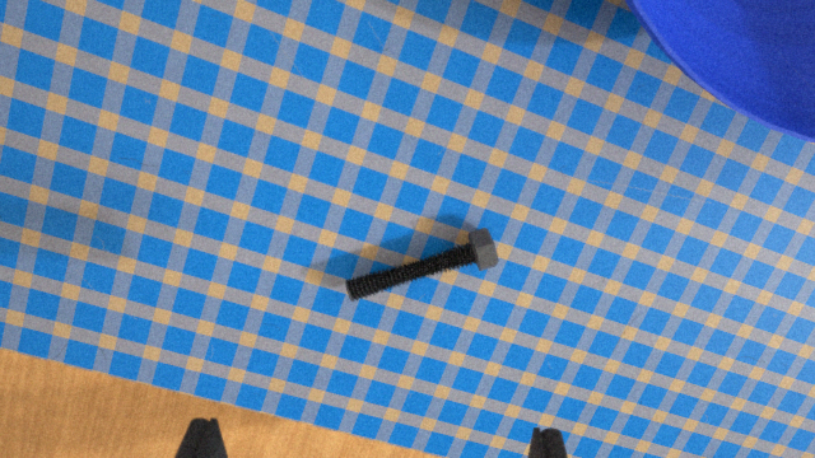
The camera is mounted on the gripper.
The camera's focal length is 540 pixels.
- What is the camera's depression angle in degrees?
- 72 degrees
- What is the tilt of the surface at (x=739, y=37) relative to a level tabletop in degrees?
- 41 degrees
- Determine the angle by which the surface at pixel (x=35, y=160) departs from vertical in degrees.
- 90 degrees
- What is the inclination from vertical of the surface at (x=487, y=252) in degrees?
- 88 degrees
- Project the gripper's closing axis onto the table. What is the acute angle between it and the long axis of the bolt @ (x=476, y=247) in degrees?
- 17 degrees
